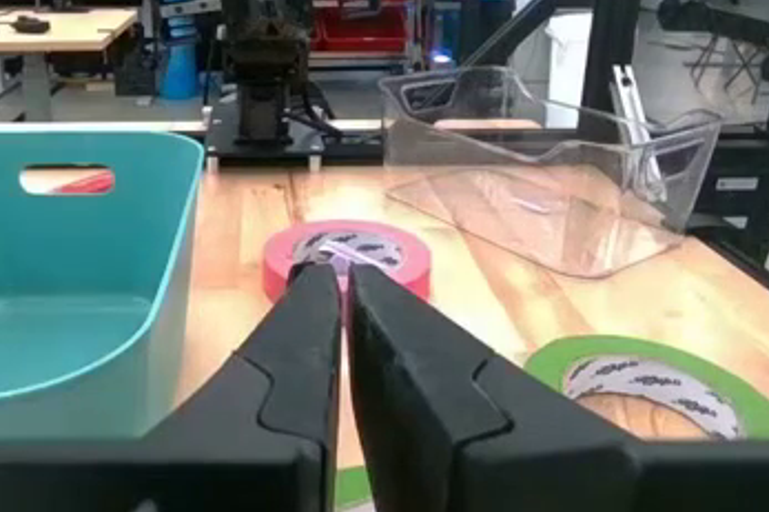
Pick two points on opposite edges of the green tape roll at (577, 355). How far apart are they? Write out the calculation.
True size ≈ 3.1 cm
Edges: (657, 402), (670, 346)
Apparent size = √((670 - 657)² + (402 - 346)²) = 57 px
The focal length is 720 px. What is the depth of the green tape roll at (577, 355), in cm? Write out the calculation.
Depth = focal length × true size / apparent size = 720 × 3.1 / 57 = 39.2 cm
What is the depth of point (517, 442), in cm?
5.8
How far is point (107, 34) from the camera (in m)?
2.09
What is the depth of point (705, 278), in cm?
52.8
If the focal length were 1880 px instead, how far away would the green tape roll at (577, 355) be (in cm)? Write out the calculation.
Depth = focal length × true size / apparent size = 1880 × 3.1 / 57 = 102.2 cm
